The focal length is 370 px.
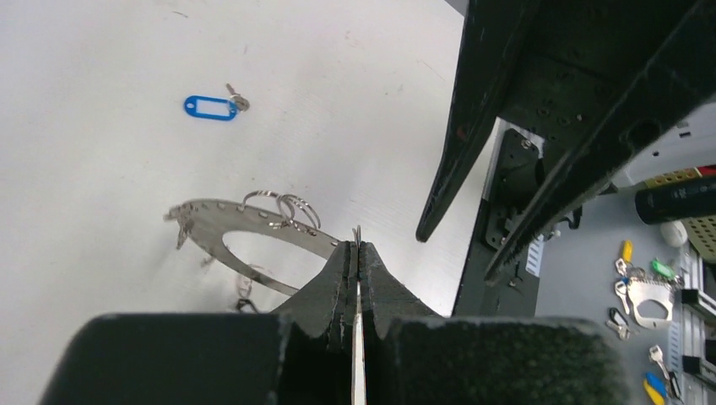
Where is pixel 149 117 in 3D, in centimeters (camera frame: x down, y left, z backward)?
(-8.1, 19.6, -33.5)

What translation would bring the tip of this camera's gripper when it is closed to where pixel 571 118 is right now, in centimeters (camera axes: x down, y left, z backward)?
(-5.5, -9.0, -0.5)

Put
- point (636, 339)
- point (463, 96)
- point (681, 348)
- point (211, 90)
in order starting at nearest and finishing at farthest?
point (463, 96)
point (211, 90)
point (636, 339)
point (681, 348)

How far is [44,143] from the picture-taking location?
294 mm

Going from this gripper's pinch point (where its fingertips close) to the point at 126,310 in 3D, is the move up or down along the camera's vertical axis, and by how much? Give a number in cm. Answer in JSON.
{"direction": "down", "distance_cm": 6.6}

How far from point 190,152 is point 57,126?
10.2cm

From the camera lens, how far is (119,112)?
324 mm

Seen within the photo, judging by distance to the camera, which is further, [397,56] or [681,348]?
[681,348]

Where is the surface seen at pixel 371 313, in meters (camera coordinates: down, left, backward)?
(0.022, -0.002, -0.076)

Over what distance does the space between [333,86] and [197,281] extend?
0.261 metres

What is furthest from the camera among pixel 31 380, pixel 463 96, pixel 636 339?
pixel 636 339

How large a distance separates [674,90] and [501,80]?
52mm

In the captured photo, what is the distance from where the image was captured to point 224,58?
38.0 centimetres

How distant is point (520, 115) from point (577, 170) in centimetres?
5.1

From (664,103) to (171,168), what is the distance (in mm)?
348

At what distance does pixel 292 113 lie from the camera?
0.402m

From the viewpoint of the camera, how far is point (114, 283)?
0.294 metres

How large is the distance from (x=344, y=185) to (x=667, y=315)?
2.135 feet

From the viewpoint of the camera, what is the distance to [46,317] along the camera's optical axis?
0.270 m

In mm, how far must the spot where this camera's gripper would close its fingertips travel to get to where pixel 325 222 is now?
244

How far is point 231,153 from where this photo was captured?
14.23 inches

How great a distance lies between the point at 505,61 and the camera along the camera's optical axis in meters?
0.129

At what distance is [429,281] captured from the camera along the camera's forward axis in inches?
17.03

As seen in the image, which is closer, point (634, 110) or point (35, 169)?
point (634, 110)

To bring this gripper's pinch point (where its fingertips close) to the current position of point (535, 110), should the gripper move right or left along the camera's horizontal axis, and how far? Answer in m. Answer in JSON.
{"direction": "right", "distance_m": 0.079}

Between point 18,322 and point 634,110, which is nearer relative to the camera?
point 634,110

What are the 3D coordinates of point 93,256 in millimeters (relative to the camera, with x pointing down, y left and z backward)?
(41, 217, -292)
